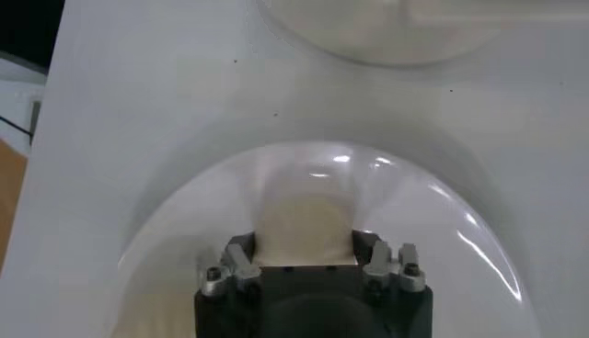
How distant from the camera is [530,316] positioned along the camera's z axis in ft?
0.727

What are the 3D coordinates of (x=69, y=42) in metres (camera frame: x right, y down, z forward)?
(-0.202, -0.117, 0.267)

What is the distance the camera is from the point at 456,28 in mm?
269

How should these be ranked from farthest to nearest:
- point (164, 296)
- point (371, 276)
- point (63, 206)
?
1. point (63, 206)
2. point (164, 296)
3. point (371, 276)

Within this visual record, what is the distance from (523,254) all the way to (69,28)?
440mm

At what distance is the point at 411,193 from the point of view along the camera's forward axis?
23.6cm

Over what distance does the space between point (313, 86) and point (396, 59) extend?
0.252 feet

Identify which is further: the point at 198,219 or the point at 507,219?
the point at 507,219

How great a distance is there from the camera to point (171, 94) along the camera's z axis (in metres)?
0.263

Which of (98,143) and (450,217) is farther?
(98,143)

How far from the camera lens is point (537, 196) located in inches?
10.06

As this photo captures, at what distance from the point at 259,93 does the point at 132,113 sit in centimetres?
11.1

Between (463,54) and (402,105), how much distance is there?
74 mm

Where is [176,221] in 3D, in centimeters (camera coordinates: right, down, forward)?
(-9.0, 3.6, 22.7)

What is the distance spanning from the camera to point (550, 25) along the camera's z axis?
27.4cm

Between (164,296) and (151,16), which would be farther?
(151,16)

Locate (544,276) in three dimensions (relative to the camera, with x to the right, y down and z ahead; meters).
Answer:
(0.205, 0.084, 0.248)

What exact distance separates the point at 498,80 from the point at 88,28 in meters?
0.369

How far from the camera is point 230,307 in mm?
141

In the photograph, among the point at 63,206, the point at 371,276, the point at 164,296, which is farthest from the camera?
the point at 63,206

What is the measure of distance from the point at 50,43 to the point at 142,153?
62.6cm

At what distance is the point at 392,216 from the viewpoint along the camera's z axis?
24.1 cm

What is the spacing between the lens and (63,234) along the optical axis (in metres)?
0.247
